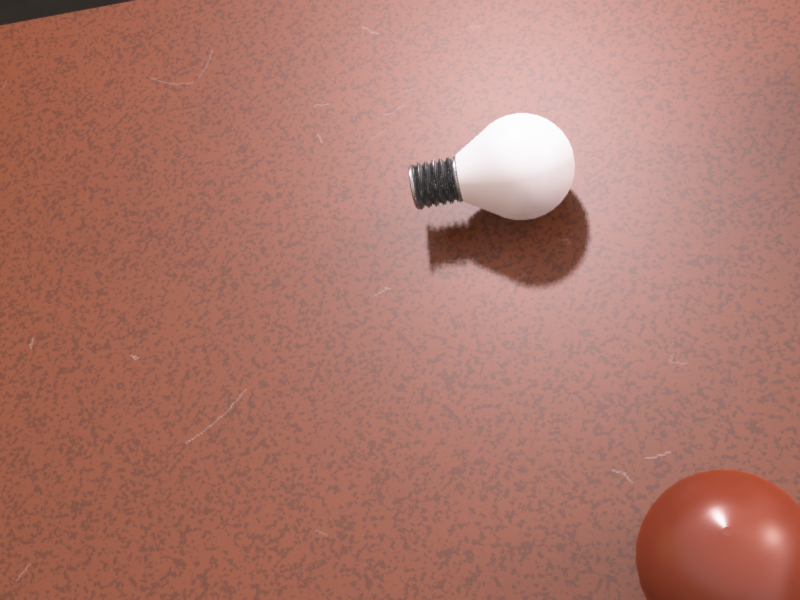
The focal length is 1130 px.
camera-to-ball at pixel (720, 540) distance - 9 in
the bulb at pixel (502, 170) → the ball at pixel (720, 540) length - 5 in
camera depth of the spot at (517, 168) - 12 in
measured depth of the bulb at pixel (502, 170) - 12 in
range to the spot at (768, 505) - 9 in
the spot at (645, 581) distance to camera - 10 in
Euclidean distance the spot at (768, 505) to the spot at (536, 217) - 5 in
